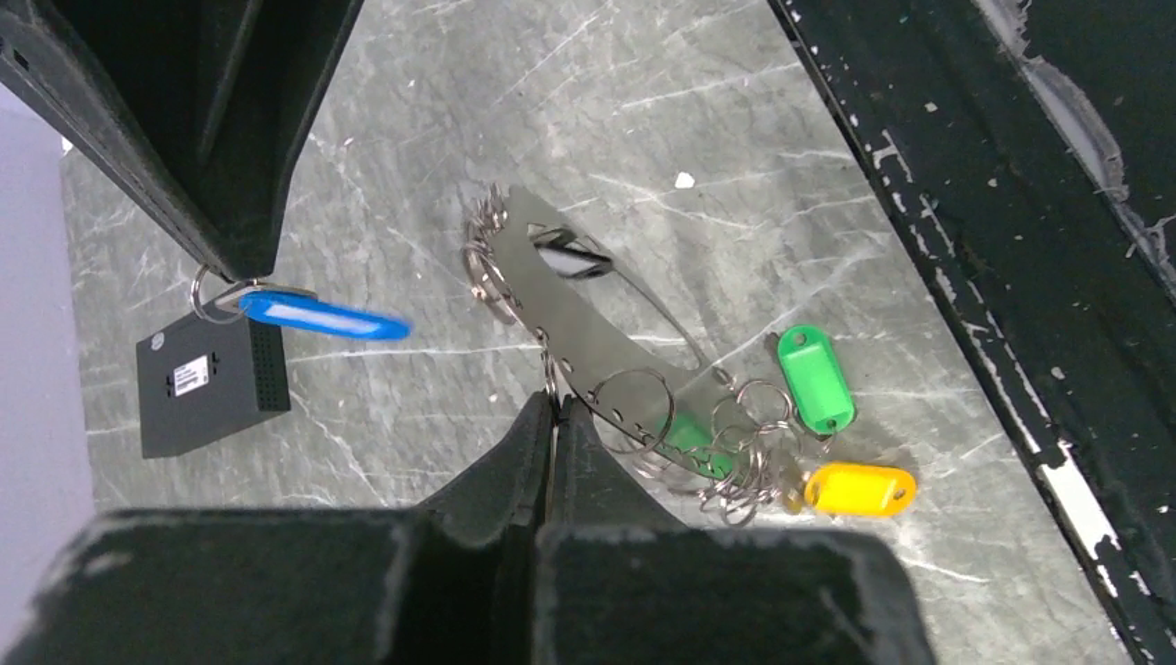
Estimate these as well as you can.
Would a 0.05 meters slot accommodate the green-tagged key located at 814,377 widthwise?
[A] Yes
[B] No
A
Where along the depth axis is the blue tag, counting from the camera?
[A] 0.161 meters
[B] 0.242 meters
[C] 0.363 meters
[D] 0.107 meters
A
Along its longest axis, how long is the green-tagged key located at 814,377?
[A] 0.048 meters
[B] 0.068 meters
A
